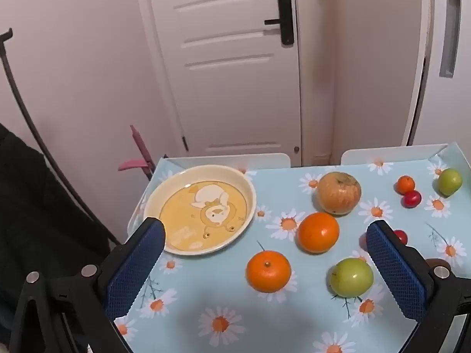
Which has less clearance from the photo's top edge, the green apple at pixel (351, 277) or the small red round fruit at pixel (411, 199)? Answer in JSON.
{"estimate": "the small red round fruit"}

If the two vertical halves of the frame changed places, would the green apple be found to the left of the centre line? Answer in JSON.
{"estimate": "yes"}

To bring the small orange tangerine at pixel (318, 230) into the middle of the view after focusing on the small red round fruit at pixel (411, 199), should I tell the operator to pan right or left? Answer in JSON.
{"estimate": "left"}

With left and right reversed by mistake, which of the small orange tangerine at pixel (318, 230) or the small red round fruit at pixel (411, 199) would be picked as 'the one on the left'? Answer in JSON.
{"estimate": "the small red round fruit"}

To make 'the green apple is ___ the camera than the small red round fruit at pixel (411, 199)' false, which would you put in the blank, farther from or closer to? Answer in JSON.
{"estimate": "farther from"}

